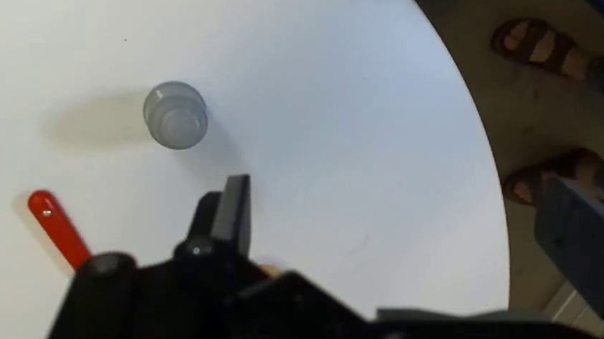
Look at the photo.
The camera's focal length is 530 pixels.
Q1. From the point at (150, 310), how far is the fork located at (59, 229) (cm)? Tell me briefly.
A1. Somewhere around 31.6 centimeters.

Q2. From the point at (380, 131), how far is the point at (264, 276) (cm)? Tell me briefly.
A2. Somewhere around 34.6 centimeters.

Q3. From the point at (518, 253), how far is the point at (127, 46) (cm)? Tell me briefly.
A3. Somewhere around 139.9 centimeters.

